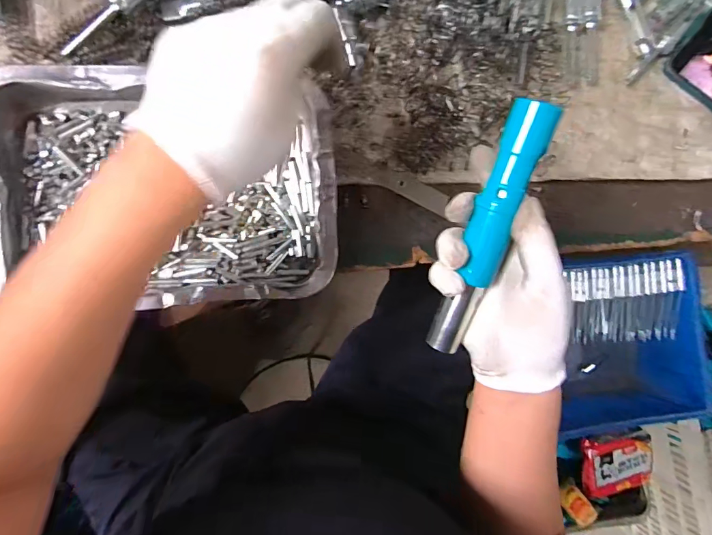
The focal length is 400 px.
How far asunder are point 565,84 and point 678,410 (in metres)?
0.585

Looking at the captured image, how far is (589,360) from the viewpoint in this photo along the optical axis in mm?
718

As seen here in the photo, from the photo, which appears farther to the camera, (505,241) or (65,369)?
(505,241)

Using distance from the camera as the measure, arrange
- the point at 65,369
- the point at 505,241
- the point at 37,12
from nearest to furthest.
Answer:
the point at 65,369
the point at 505,241
the point at 37,12

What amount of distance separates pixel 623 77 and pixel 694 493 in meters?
0.771

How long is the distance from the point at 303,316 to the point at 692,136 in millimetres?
702

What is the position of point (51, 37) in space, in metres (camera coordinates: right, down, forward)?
(-0.251, -0.190, 0.329)

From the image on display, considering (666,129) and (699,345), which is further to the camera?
(699,345)

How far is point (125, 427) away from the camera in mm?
465

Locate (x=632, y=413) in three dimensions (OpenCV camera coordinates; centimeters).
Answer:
(47.9, 25.4, 69.2)

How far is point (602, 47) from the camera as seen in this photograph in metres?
0.398

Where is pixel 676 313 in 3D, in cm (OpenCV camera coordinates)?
(52.0, 7.5, 64.8)

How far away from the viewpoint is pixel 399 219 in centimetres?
36.9

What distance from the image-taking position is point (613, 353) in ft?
2.287

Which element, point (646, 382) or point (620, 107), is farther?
point (646, 382)

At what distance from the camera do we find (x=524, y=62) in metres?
0.379

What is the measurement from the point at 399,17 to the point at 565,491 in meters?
0.723

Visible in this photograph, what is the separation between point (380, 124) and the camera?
370mm

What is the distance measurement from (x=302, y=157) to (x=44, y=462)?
0.273 meters

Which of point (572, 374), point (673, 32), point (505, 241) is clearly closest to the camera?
point (505, 241)

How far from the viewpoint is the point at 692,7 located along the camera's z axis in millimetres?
407

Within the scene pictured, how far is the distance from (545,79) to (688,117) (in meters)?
0.168

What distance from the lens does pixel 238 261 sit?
33.7 centimetres
